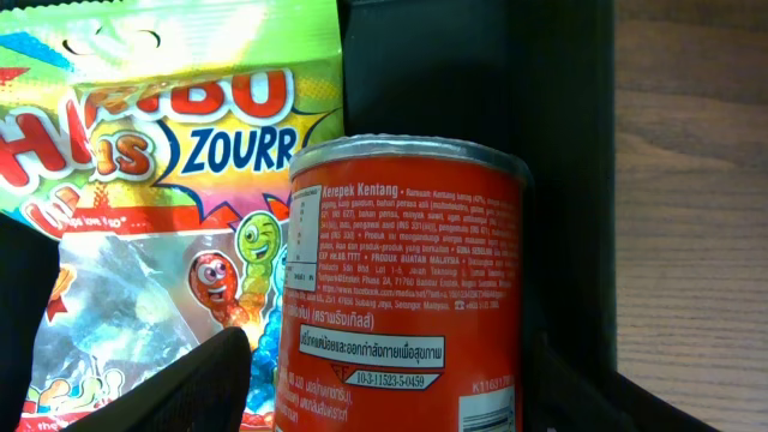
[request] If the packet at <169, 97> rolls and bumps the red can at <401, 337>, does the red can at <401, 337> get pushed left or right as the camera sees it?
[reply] Right.
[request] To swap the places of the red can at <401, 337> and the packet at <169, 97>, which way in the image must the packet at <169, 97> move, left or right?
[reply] Right.
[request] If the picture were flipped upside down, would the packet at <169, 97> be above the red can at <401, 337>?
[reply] No.
